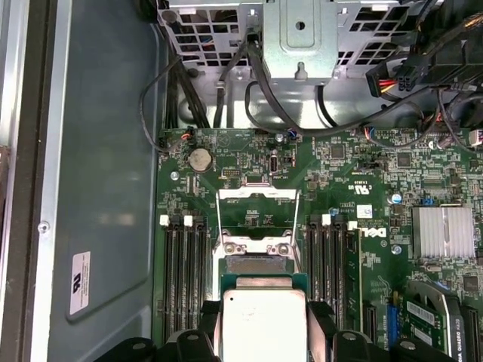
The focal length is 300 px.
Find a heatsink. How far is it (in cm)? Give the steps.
Pixel: (442, 230)
Edges: (443, 207), (444, 256)
Apparent size = √((444 − 443)² + (256 − 207)²) = 49 px
Physical size ≈ 4.1 cm
Distance = focal length × physical size ÷ apparent size = 300 × 4.1 ÷ 49 = 25.1 cm
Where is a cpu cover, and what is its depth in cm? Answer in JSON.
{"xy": [256, 192], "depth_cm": 26.7}
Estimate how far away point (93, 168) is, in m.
0.165
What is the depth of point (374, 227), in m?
0.259
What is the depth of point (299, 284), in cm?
15.1
